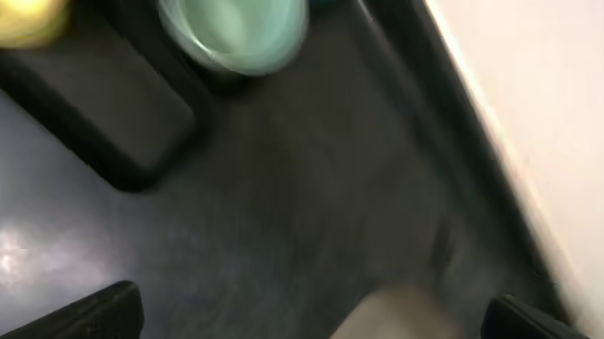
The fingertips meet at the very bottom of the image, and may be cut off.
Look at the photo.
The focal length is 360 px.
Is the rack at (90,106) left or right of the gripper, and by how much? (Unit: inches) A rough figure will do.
left 6 in
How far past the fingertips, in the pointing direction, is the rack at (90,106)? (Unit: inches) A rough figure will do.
7 in
